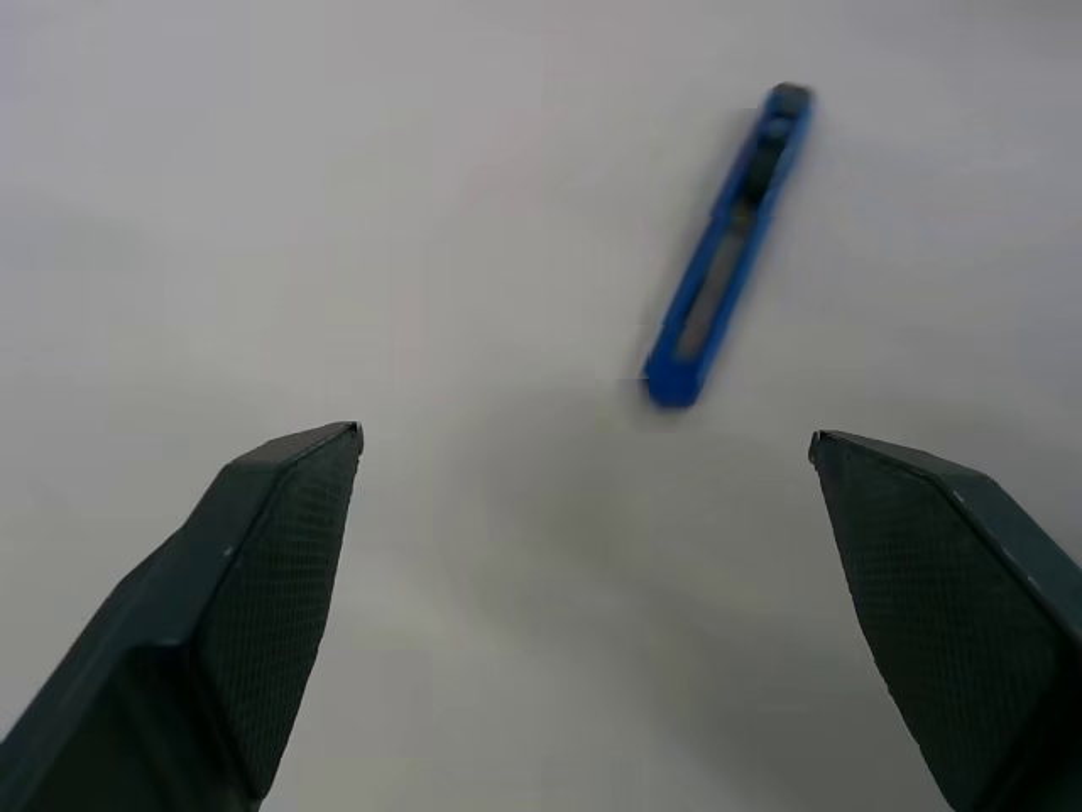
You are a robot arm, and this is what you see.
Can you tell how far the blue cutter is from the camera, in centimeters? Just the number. 17
